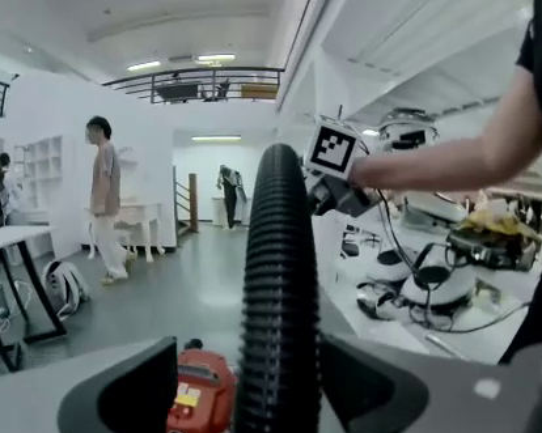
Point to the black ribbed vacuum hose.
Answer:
(279,326)

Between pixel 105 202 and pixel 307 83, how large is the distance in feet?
9.301

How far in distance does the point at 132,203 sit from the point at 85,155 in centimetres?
132.0

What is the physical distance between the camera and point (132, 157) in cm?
245.3

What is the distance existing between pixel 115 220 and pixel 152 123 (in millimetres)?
1510

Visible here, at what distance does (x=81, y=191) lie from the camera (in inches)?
89.57

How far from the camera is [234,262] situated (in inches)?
98.78

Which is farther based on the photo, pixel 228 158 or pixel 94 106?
pixel 228 158

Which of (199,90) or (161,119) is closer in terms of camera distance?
(161,119)

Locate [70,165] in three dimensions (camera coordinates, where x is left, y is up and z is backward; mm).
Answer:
(3038, 899, -2139)

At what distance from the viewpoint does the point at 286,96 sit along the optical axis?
3.550m

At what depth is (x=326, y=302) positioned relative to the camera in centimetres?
159.9

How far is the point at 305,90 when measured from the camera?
109.99 inches

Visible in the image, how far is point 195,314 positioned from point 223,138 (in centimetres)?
474.7

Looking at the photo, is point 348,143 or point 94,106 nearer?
point 348,143

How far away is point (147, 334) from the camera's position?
3.319 ft

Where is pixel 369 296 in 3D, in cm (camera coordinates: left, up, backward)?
(-64.4, -49.5, -115.2)

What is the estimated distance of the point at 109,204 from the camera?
147.2cm
